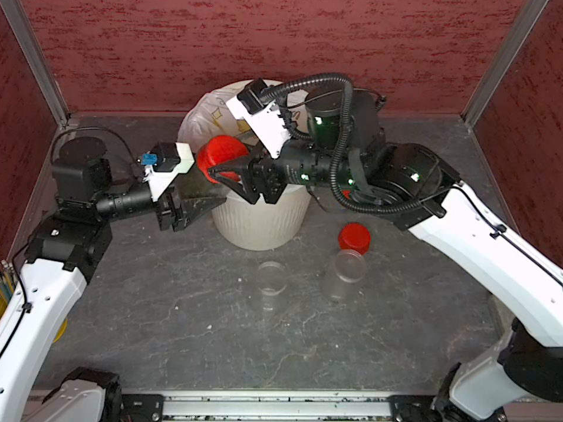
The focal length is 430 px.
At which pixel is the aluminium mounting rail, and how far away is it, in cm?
(192, 418), 76.7 cm
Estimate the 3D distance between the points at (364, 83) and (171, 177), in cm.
77.3
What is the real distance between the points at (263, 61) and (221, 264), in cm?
52.7
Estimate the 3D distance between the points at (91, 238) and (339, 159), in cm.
31.4
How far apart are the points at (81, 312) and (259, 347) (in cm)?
37.4
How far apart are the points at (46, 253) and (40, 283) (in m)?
0.038
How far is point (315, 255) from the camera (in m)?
0.967
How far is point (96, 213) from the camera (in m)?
0.548
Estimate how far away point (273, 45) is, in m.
1.082
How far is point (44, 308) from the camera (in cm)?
46.2
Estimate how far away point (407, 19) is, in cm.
102.4
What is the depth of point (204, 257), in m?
0.958
